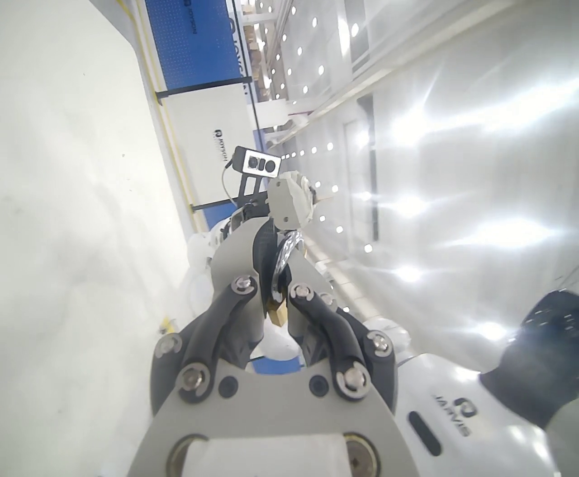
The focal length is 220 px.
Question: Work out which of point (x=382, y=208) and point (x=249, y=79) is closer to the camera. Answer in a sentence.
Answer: It's point (x=249, y=79).

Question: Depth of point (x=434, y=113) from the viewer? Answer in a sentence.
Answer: Point (x=434, y=113) sits about 3.8 m away.

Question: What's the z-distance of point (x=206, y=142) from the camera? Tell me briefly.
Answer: 2.7 m from the camera.

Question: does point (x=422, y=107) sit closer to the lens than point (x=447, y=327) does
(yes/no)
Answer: Yes.

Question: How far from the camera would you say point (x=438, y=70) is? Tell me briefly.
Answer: About 3.5 m.

